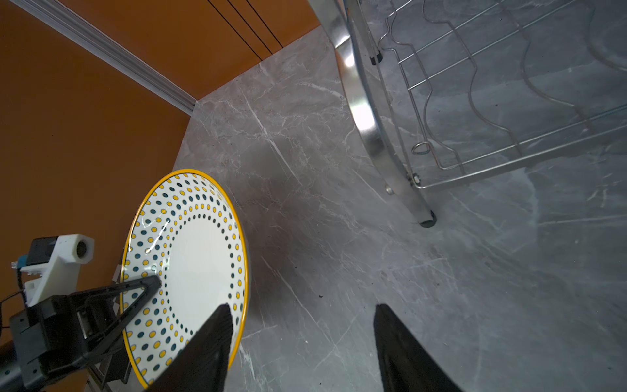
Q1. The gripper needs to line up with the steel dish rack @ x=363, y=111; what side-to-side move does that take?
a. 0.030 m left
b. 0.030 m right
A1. b

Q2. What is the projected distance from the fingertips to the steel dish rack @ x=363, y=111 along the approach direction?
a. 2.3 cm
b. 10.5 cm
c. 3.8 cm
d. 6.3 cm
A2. d

